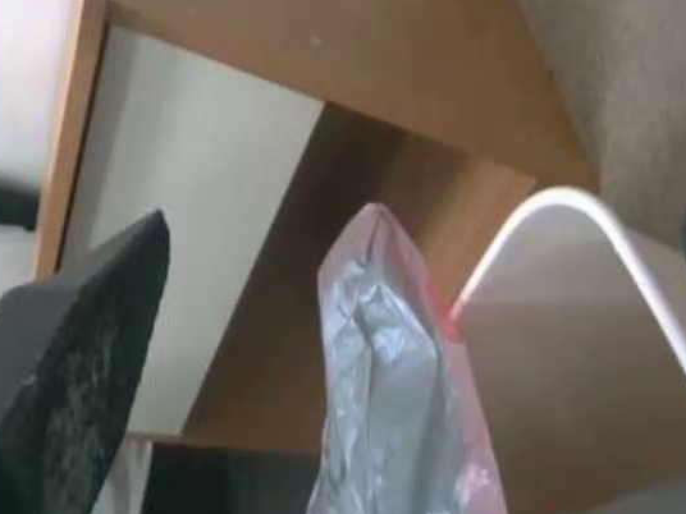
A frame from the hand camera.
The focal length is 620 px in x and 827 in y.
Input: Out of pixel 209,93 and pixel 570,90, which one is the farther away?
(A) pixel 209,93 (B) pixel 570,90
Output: (B) pixel 570,90
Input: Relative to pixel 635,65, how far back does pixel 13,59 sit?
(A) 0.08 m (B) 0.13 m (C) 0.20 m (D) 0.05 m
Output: (C) 0.20 m
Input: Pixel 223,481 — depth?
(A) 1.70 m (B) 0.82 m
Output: (B) 0.82 m
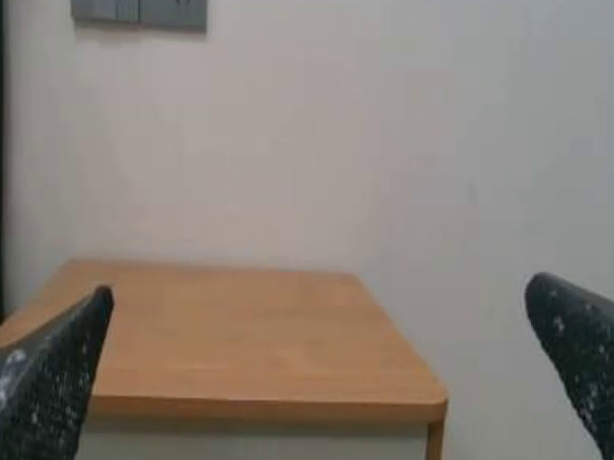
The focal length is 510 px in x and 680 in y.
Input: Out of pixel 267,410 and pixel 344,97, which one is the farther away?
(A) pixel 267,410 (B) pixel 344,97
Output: (B) pixel 344,97
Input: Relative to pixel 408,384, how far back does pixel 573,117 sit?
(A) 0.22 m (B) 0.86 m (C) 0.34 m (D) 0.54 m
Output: (C) 0.34 m
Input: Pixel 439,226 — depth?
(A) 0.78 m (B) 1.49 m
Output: (A) 0.78 m
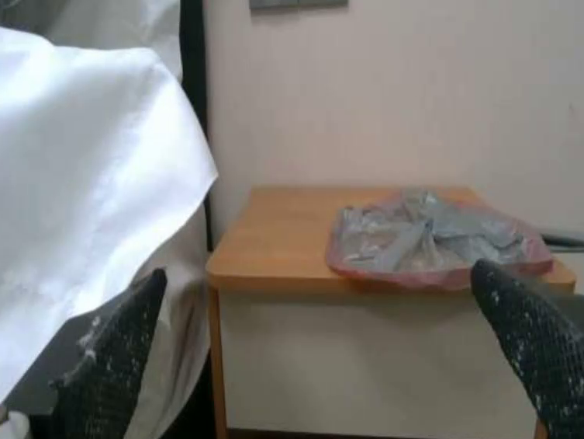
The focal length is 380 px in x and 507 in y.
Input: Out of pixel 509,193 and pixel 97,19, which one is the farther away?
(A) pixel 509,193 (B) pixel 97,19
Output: (A) pixel 509,193
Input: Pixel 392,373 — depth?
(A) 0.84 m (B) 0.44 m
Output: (B) 0.44 m
